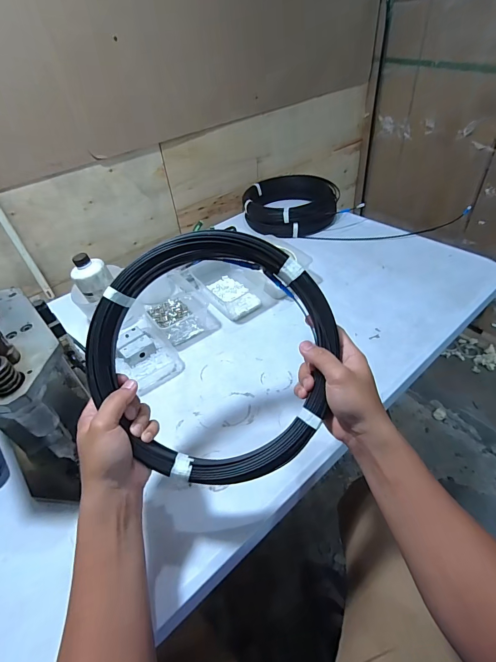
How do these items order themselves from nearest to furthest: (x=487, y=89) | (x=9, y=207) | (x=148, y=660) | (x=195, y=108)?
1. (x=148, y=660)
2. (x=9, y=207)
3. (x=195, y=108)
4. (x=487, y=89)

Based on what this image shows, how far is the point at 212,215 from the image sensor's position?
1.21 meters

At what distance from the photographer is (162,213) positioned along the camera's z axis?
108.4cm

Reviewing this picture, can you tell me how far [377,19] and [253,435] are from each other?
152.7cm

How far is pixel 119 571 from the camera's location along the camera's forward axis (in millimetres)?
320

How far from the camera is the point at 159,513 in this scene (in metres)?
0.47

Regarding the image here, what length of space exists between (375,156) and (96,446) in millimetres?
1626

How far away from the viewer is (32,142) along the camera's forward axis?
786 millimetres

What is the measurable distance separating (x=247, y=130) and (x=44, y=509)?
1170 millimetres

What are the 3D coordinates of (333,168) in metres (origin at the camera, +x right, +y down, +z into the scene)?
(0.375, -0.710, 1.490)

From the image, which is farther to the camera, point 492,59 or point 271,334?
point 492,59

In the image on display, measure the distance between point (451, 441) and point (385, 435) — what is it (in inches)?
43.08

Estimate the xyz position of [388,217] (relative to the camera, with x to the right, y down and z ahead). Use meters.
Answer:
(0.656, -0.531, 1.585)

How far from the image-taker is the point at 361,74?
1.33m

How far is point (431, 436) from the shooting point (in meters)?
1.26

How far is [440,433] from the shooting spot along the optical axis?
1261 millimetres

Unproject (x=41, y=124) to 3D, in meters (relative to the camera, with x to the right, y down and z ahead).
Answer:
(-0.475, -0.473, 0.780)

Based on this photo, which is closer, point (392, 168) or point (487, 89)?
point (487, 89)

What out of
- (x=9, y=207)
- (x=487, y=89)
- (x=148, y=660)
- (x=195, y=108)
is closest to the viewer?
(x=148, y=660)

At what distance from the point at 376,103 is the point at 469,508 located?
153.2 centimetres

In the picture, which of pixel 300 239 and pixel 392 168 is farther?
pixel 392 168

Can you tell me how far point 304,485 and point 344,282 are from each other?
48.9cm

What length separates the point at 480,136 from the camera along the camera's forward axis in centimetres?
116.4
